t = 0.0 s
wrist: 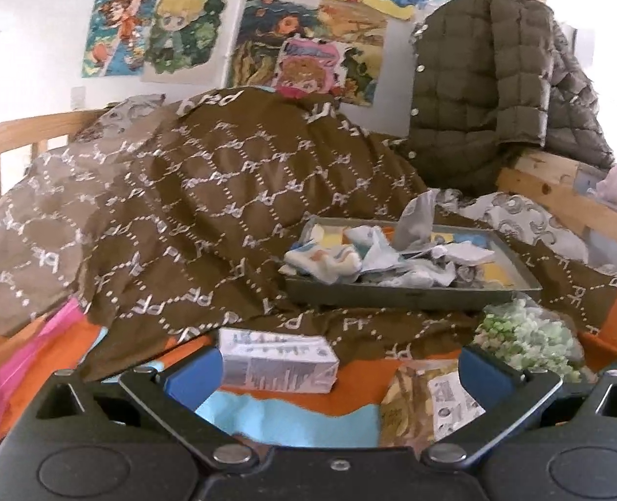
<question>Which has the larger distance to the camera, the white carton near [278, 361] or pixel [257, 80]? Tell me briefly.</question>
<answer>Farther: pixel [257, 80]</answer>
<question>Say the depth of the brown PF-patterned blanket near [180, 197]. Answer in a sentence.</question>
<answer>I'd say 60.1 cm.</answer>
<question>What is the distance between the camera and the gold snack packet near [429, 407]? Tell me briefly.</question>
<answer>Depth: 26.6 cm.</answer>
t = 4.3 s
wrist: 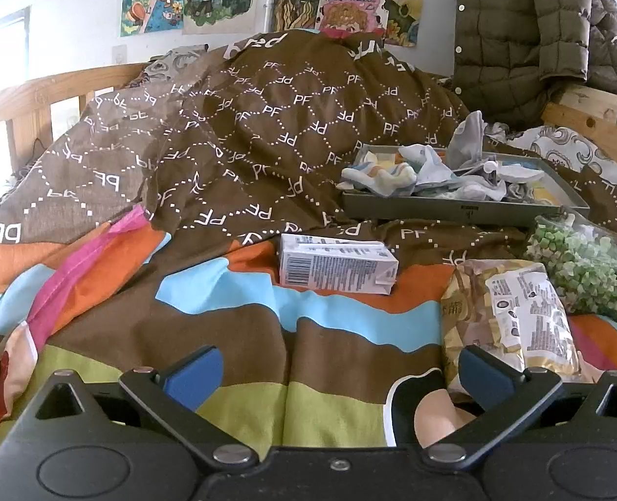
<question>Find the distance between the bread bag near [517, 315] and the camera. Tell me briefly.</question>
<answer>Approximately 22.7 cm.</answer>
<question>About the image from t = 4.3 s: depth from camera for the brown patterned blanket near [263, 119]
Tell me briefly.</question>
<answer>About 64.1 cm from the camera.</answer>
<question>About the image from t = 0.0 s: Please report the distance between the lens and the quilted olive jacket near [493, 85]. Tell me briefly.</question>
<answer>82.5 cm or so.</answer>
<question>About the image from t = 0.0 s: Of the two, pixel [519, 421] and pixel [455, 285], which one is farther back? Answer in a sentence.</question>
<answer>The more distant is pixel [455, 285].</answer>
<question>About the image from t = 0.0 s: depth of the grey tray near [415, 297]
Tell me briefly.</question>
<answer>Roughly 44.9 cm from the viewpoint.</answer>
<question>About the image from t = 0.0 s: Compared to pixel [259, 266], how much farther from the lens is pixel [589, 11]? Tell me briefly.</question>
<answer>Just about 60.7 cm.</answer>
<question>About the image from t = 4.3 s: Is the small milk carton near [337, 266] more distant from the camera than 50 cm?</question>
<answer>no</answer>
